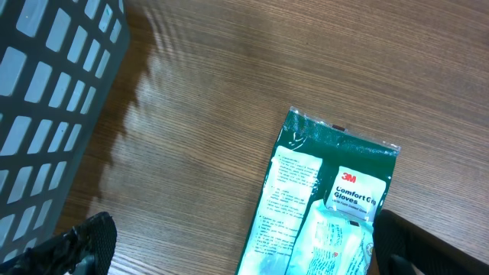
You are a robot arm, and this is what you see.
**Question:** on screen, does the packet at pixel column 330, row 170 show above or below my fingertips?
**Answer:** In the photo, the packet at pixel column 330, row 170 is above the fingertips.

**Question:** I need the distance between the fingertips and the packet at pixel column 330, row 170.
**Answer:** The Euclidean distance from the gripper fingertips to the packet at pixel column 330, row 170 is 7.8 in.

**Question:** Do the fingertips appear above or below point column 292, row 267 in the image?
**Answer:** In the image, the fingertips are above point column 292, row 267.

